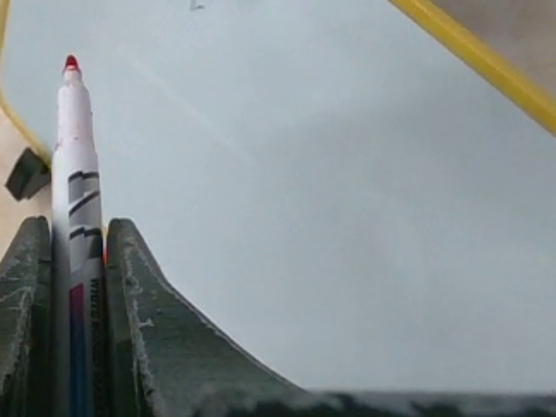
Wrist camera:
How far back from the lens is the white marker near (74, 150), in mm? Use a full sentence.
Along the camera's viewing axis, the white marker near (74, 150) is 148mm out.
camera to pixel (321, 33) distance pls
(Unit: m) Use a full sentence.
Pixel (321, 33) lies at roughly 0.235m from the camera.
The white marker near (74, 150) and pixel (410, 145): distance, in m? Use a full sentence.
Measured in 3D, the distance from the white marker near (74, 150) to pixel (410, 145) is 0.117m.
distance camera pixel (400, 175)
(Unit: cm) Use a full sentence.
Looking through the camera, pixel (400, 175) is about 24.0cm away.
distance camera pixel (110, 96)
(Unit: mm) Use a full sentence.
The distance from the camera to pixel (110, 96) is 317mm.
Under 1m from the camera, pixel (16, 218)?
Yes
